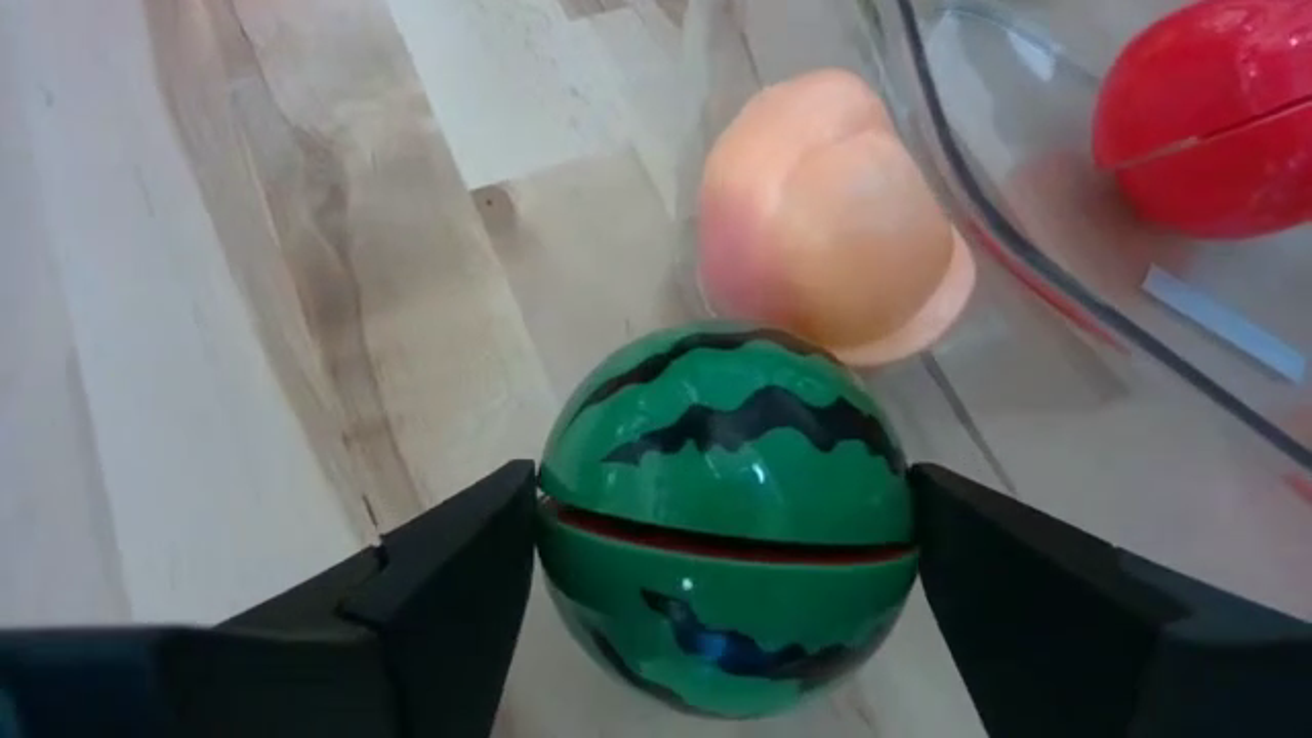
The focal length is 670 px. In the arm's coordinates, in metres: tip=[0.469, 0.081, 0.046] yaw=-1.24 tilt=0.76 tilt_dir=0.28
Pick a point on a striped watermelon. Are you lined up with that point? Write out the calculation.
Striped watermelon: at (726, 519)
Where the gripper would land if lowered vertically: (723, 491)
Error right in the image ≈ -0.002 m
Error up in the image ≈ -0.009 m
Image right, in the arm's axes = (cos(yaw), sin(yaw)) = (cos(-1.24), sin(-1.24)) = (0.325, -0.946)
Image up, in the arm's axes = (-sin(yaw), cos(yaw)) = (0.946, 0.325)
Move = error right × image right + error up × image up = -0.002 × (0.325, -0.946) + (-0.009) × (0.946, 0.325) = (-0.009, -0.001) m
Goal = tip + move = (0.469, 0.081) + (-0.009, -0.001) = (0.460, 0.080) m
Length of the move = √((-0.009)² + (-0.001)²) = 0.009 m
Lined up (within 0.02 m)? 0.009 < 0.02, so yes
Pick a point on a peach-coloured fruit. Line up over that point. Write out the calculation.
Peach-coloured fruit: at (829, 216)
Where the gripper would land if lowered vertically: (723, 491)
Error right in the image ≈ 0.020 m
Error up in the image ≈ 0.048 m
Image right, in the arm's axes = (cos(yaw), sin(yaw)) = (cos(-1.24), sin(-1.24)) = (0.325, -0.946)
Image up, in the arm's axes = (-sin(yaw), cos(yaw)) = (0.946, 0.325)
Move = error right × image right + error up × image up = 0.020 × (0.325, -0.946) + 0.048 × (0.946, 0.325) = (0.052, -0.003) m
Goal = tip + move = (0.469, 0.081) + (0.052, -0.003) = (0.521, 0.078) m
Length of the move = √(0.052² + (-0.003)²) = 0.052 m
Already lined up (within 0.02 m)? 0.052 ≥ 0.02, so no
